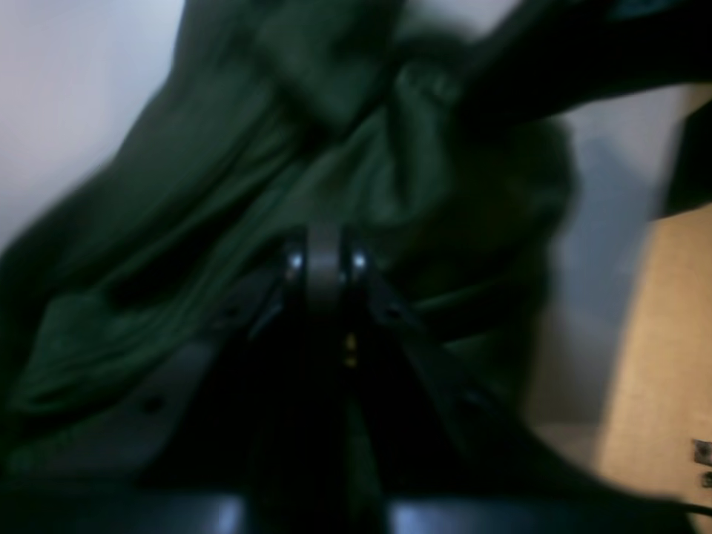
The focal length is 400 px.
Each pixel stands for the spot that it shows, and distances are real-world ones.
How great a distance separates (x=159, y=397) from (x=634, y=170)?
0.272 m

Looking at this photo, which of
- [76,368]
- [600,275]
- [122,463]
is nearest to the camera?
[122,463]

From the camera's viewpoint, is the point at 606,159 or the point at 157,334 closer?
the point at 157,334

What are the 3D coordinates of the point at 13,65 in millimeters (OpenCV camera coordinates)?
(-130, -77, 141)

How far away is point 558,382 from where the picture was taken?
214 mm

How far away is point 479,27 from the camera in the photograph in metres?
0.210

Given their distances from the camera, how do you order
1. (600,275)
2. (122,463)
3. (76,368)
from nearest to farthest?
1. (122,463)
2. (76,368)
3. (600,275)

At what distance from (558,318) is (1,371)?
0.242 m

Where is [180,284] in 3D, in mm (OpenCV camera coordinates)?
(-66, 6, 145)

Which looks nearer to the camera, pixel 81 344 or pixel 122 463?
pixel 122 463

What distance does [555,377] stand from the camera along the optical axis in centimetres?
21.4

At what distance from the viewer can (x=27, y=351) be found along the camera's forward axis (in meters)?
0.128

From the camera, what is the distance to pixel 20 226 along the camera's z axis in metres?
0.137

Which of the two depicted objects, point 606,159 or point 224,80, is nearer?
point 224,80

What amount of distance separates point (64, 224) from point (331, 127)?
106mm

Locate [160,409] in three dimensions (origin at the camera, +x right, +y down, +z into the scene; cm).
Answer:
(-3.0, 2.2, 5.8)

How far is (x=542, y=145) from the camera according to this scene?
19.9 cm

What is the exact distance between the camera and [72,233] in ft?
0.437

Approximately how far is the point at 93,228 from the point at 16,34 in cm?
8.5

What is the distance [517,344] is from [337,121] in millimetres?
134

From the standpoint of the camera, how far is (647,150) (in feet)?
0.812

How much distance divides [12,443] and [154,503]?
13.1 cm

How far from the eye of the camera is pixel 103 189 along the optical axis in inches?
5.49
